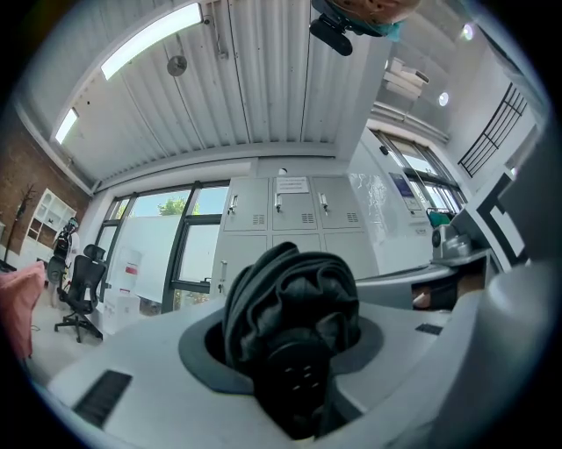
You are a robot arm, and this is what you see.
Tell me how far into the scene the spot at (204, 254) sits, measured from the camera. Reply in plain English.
Around 1.40 meters.
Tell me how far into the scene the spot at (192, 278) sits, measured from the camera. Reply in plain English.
Around 1.29 meters.
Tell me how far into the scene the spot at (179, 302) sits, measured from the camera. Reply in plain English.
Around 1.18 meters.
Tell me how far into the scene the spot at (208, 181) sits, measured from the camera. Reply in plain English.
Around 1.88 meters.
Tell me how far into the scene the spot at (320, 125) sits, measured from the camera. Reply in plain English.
Around 1.50 meters.
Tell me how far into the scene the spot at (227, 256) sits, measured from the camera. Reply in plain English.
Around 0.66 meters.
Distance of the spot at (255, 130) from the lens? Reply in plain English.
I'd say 1.54 meters.
